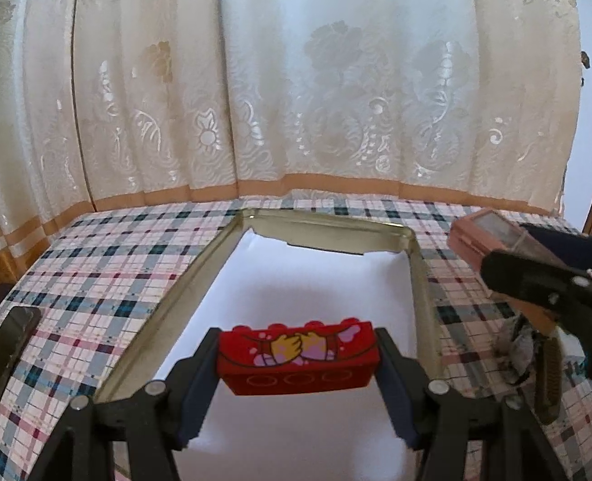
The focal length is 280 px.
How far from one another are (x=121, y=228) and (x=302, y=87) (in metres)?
0.374

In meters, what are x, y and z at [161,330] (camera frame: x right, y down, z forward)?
(-0.103, 0.066, 0.185)

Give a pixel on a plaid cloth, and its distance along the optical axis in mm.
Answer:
(92, 265), 310 mm

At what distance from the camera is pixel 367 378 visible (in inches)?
3.91

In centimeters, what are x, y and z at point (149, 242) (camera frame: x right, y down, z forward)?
(-20.9, -0.1, 35.6)

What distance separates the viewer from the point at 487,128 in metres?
0.393

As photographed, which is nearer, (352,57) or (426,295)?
(426,295)

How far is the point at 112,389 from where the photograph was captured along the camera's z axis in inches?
5.04

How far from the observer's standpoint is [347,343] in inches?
3.93

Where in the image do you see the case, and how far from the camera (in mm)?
(482, 234), 111 mm

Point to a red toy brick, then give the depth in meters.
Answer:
(298, 363), 0.095 meters

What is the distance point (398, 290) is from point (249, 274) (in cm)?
15.3

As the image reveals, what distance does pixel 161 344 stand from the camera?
18.5 cm

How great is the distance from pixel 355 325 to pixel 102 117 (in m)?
0.521

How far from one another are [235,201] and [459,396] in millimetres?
449

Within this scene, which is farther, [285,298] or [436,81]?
[436,81]

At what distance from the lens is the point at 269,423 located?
153 millimetres

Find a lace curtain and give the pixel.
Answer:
(305, 89)

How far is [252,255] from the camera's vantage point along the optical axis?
12.12 inches

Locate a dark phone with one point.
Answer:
[3, 356]

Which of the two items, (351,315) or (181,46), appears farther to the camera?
(181,46)

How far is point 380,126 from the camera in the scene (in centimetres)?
40.5

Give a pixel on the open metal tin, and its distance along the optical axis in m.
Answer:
[423, 297], 0.206 m
